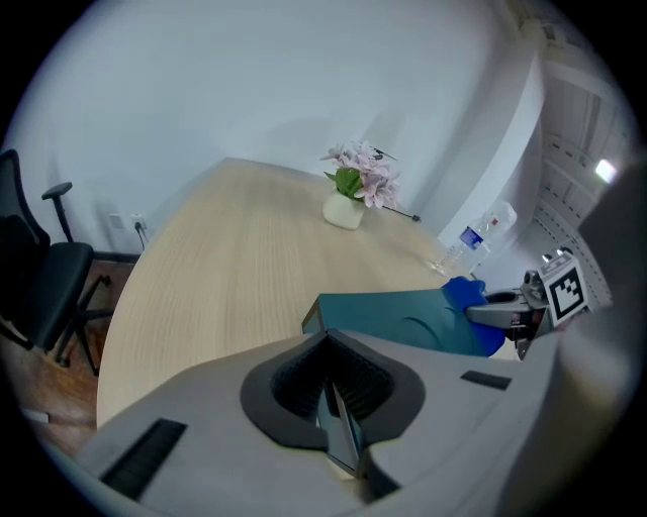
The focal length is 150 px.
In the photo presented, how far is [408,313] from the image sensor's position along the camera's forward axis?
6.01 inches

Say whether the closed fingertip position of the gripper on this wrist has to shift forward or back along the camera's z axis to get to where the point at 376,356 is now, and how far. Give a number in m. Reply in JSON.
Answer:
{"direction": "back", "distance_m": 0.043}

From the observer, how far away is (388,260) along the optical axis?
35.4cm

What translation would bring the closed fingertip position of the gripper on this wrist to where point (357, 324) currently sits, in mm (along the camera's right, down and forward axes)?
(22, 8, 20)

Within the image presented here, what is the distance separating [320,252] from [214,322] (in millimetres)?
201

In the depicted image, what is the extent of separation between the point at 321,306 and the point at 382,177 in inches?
10.96

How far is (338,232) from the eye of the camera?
357mm

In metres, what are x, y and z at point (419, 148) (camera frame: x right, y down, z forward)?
(0.565, -0.647, 0.708)

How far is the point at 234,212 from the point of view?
276mm

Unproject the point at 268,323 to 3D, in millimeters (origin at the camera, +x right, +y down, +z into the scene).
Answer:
(-64, 77, 160)

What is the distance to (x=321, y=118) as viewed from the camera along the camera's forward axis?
0.513m

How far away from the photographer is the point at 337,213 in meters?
0.357

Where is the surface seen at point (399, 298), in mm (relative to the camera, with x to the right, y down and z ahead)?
(87, 48, 162)

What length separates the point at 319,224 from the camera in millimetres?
355

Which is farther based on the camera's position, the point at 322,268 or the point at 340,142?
the point at 340,142

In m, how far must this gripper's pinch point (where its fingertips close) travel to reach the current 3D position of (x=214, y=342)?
0.124

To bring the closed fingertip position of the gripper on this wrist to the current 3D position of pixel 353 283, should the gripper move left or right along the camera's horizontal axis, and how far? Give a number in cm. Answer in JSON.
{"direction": "right", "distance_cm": 4.2}

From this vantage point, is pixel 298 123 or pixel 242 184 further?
pixel 298 123

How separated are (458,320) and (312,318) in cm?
21.4

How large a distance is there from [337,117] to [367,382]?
0.812m

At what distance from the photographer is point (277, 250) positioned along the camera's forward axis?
0.247 meters

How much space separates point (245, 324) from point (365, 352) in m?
0.136

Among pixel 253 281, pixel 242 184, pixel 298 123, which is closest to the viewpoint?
pixel 253 281

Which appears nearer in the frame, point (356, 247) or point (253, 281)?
point (253, 281)

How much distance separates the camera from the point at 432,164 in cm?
79.6

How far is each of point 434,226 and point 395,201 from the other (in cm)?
92.3

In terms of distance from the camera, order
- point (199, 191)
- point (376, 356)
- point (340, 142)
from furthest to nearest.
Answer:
point (340, 142)
point (199, 191)
point (376, 356)
